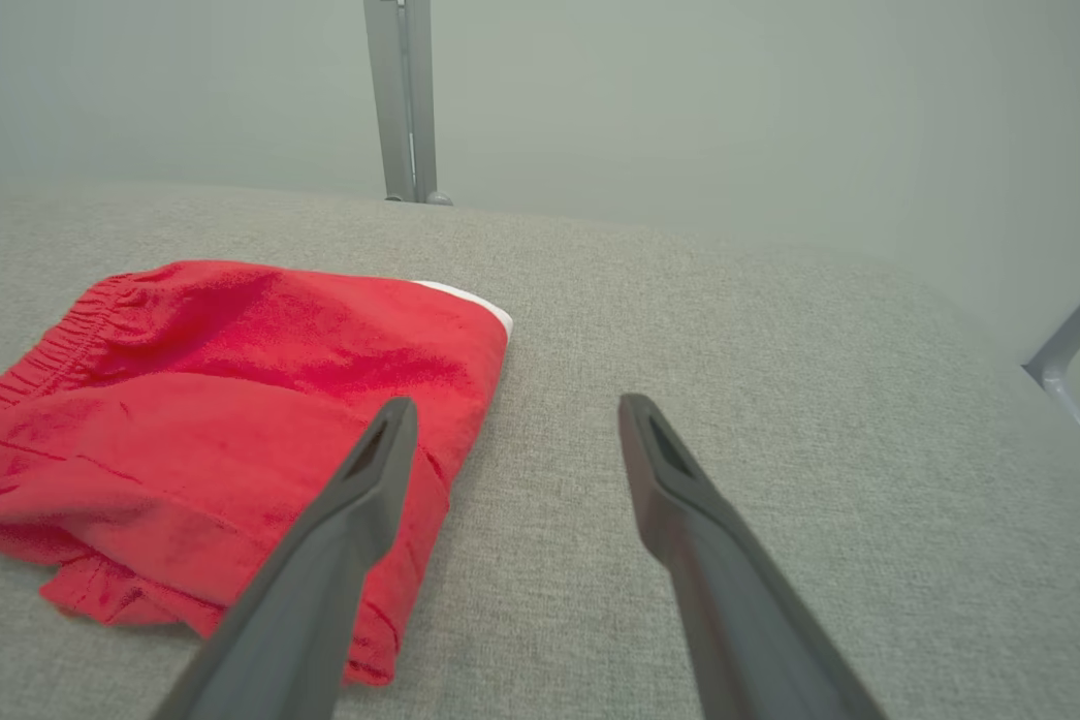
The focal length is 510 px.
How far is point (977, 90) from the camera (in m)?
0.532
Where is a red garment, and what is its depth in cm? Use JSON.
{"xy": [134, 461], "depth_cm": 14.2}
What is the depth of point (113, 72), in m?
0.600
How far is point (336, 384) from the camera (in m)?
0.204
